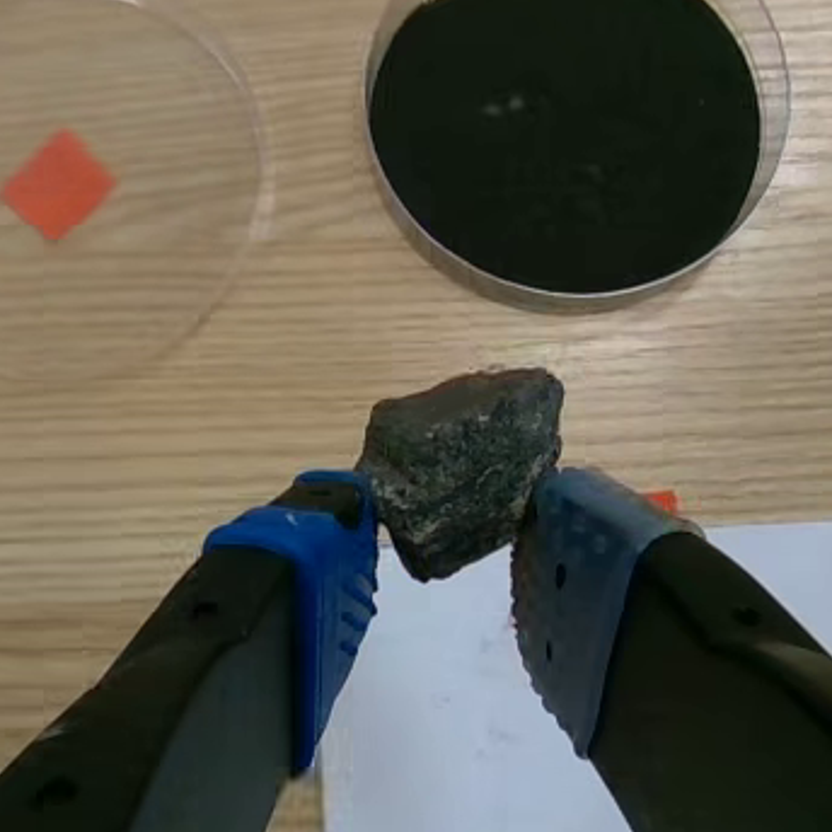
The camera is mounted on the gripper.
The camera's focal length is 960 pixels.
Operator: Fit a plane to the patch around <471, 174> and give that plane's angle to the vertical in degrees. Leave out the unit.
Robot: 87
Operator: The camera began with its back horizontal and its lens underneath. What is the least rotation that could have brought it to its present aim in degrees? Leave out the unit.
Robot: 13
